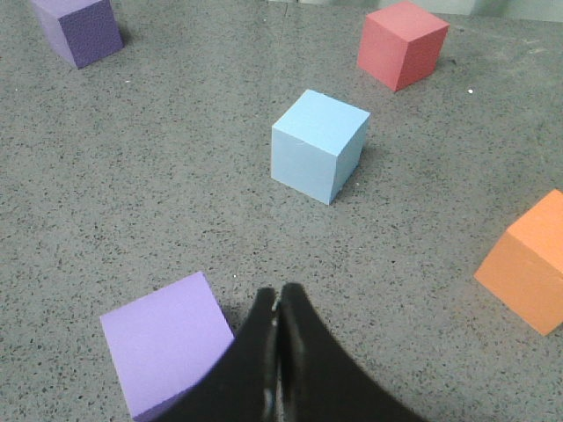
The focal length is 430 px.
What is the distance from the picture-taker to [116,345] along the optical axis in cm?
23.3

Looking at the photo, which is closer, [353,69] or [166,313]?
[166,313]

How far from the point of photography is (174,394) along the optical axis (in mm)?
220

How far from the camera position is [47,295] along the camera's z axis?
1.034ft

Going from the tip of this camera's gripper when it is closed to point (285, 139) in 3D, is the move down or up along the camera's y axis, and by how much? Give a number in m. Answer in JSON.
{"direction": "up", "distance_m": 0.081}

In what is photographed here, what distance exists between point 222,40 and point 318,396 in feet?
1.692

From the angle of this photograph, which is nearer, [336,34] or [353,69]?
[353,69]

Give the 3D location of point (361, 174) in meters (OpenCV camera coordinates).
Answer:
(0.075, -0.024, 0.396)

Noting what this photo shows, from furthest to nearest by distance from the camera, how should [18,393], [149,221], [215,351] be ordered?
[149,221]
[18,393]
[215,351]

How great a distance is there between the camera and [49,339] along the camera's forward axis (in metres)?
0.295

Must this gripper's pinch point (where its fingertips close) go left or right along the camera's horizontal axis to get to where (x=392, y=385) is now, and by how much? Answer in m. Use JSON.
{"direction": "right", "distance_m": 0.071}

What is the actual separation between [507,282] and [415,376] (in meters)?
0.094

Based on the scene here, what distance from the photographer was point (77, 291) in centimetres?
31.8

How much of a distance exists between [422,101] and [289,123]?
18.8 centimetres

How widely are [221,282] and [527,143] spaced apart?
0.323 m

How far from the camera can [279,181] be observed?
38.8 cm

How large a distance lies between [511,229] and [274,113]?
0.814ft

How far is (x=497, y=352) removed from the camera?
0.296 metres

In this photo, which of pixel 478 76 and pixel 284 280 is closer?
pixel 284 280

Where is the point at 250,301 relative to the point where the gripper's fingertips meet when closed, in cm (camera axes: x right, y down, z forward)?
(-2.4, 4.2, 19.9)

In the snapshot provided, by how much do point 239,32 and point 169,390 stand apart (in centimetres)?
43.9

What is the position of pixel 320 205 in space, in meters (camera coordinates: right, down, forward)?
(0.036, 0.004, 0.372)

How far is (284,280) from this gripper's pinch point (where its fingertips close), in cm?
21.2

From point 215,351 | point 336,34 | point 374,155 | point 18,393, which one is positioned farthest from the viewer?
point 336,34

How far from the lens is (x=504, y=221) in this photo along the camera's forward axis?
0.365 m

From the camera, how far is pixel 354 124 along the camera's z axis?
348 millimetres

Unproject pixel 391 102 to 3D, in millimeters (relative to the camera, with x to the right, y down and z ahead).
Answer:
(119, -104, 459)
